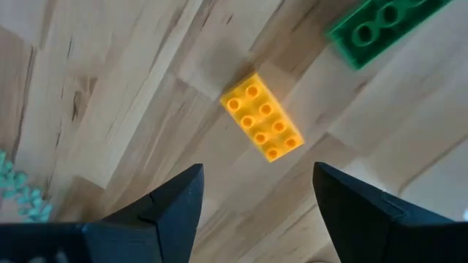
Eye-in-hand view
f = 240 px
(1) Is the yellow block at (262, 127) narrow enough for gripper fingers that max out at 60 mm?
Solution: yes
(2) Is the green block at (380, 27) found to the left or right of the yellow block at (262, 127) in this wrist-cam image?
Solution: right
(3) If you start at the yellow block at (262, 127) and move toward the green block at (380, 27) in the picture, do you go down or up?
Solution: up
